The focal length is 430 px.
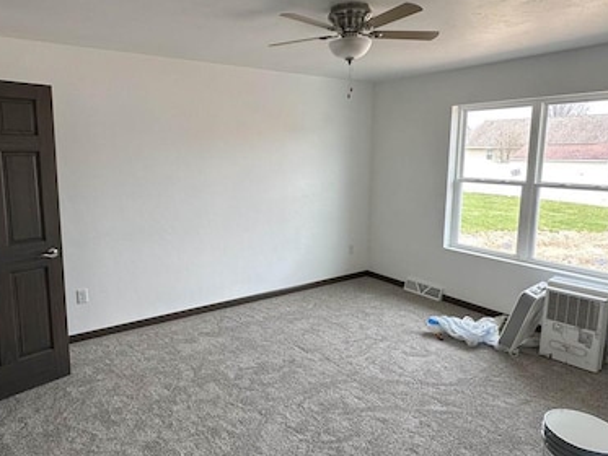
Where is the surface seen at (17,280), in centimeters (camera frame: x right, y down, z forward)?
(-192, 35, 267)

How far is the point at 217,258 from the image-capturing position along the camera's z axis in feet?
14.2

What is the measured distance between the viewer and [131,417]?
8.47 feet

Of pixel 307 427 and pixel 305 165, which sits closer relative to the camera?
pixel 307 427

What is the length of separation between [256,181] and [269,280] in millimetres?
1137

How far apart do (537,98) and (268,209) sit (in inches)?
107

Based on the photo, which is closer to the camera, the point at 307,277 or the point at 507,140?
the point at 507,140

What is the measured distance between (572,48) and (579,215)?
1381 millimetres

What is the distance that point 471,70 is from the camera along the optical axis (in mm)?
4337

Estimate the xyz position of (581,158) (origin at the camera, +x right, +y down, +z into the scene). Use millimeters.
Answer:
(2274, -592, 3790)

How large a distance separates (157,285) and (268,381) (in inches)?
60.3

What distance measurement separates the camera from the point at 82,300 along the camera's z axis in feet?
11.5

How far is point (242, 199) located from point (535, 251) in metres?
2.82

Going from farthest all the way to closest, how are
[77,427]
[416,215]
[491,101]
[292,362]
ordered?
[416,215] → [491,101] → [292,362] → [77,427]

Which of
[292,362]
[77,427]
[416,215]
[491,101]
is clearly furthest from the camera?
[416,215]

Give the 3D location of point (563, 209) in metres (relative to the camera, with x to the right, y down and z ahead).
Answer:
(2.21, -0.18, 3.95)

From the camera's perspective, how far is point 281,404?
2823 mm

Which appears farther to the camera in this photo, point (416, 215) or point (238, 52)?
point (416, 215)

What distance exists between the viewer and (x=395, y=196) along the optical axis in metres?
5.29

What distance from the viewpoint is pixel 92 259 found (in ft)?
11.6

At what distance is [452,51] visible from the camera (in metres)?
3.64

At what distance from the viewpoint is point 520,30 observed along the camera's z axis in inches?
121

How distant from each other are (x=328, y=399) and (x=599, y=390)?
1.87m
